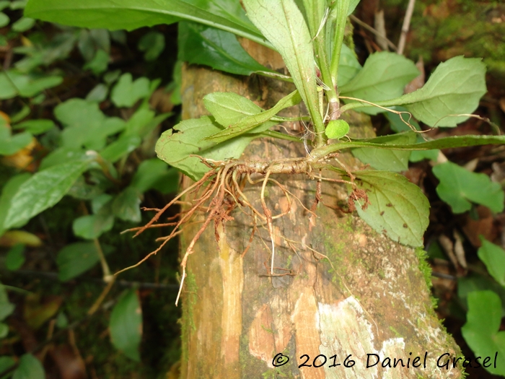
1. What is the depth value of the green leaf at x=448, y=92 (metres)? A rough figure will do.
Around 0.17 metres.
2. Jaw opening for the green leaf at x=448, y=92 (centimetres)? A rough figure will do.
Around 2 centimetres.
